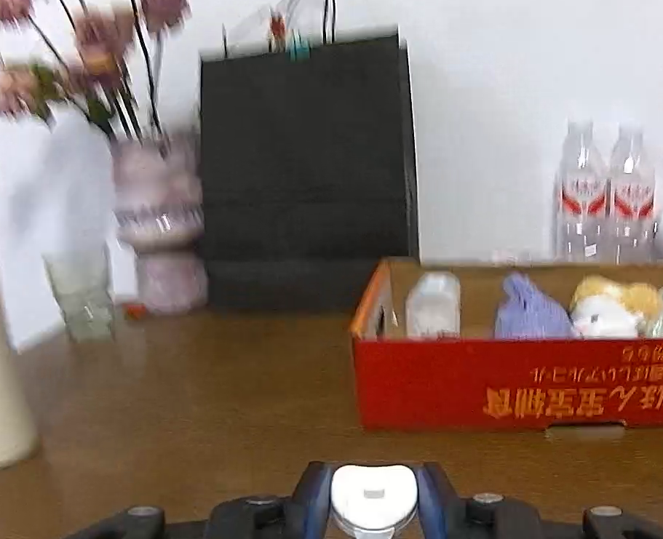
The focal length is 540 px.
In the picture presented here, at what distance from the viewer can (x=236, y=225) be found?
2.142 feet

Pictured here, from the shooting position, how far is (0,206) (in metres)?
0.880

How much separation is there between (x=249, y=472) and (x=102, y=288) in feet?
1.308

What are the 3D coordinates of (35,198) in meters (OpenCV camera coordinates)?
(-0.521, -0.140, 0.855)

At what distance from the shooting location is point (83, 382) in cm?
49.6

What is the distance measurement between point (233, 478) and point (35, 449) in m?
0.180

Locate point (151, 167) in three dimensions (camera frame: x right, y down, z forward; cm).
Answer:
(-22.6, -13.2, 65.3)

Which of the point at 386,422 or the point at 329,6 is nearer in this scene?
the point at 386,422

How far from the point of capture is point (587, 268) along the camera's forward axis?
521mm

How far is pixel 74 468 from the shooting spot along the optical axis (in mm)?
342

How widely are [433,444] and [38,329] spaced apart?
0.850 metres

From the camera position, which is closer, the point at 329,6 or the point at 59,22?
the point at 329,6

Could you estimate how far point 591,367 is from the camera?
32.3 cm

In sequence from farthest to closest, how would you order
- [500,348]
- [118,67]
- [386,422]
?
1. [118,67]
2. [386,422]
3. [500,348]

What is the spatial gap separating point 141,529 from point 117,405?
0.393m

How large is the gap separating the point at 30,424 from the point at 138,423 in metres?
0.091

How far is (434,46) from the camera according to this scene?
2.156ft

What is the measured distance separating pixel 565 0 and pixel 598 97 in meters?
0.137

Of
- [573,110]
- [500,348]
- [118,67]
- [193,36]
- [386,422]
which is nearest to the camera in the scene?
[500,348]

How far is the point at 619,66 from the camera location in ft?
1.977

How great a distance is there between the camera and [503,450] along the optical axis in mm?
326

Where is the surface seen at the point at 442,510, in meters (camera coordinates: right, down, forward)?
(0.023, 0.050, 0.103)

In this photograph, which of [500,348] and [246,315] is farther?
[246,315]
